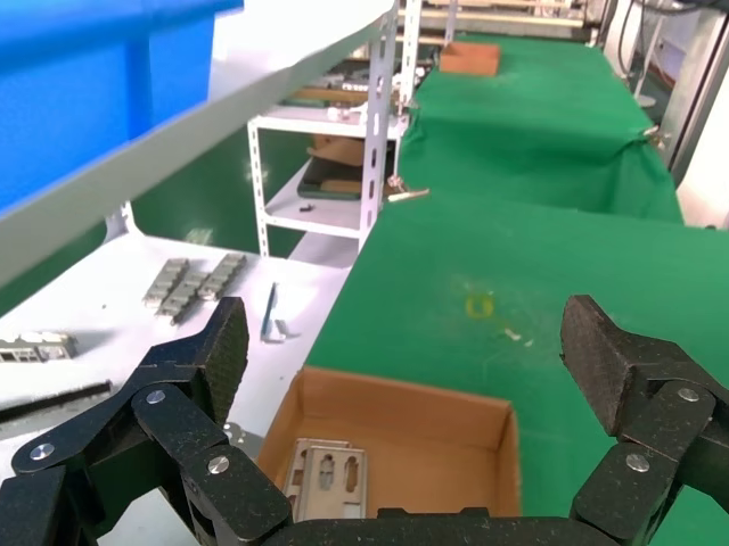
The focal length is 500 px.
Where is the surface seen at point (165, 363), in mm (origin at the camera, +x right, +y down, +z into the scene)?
(-48, 22, 121)

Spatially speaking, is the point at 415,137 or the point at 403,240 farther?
the point at 415,137

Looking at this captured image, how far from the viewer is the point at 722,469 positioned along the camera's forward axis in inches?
3.83

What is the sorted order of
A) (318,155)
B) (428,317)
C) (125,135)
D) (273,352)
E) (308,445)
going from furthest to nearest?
(318,155)
(273,352)
(428,317)
(308,445)
(125,135)

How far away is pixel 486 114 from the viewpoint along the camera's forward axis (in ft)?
4.020

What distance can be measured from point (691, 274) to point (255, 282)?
62.5 cm

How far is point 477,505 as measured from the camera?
0.371m

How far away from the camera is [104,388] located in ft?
1.893

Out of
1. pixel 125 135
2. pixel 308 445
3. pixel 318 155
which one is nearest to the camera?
pixel 125 135

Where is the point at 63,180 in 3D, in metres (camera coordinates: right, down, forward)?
(-0.109, -0.034, 0.179)

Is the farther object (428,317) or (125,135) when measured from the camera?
(428,317)

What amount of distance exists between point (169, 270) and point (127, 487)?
0.744 meters

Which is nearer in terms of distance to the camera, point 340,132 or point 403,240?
point 403,240

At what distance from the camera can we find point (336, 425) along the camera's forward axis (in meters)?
0.426

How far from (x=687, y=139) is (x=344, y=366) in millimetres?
1683

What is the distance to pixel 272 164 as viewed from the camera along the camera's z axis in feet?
9.120

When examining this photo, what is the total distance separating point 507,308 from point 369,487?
0.923 ft

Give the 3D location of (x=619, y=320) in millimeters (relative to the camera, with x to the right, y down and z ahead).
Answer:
(293, 54, 564)

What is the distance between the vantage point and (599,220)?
2.510 feet

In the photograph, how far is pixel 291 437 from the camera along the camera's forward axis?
15.96 inches

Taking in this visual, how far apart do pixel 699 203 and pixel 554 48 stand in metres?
0.807

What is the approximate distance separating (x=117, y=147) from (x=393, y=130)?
1.230m

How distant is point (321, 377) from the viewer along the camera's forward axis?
0.410 m
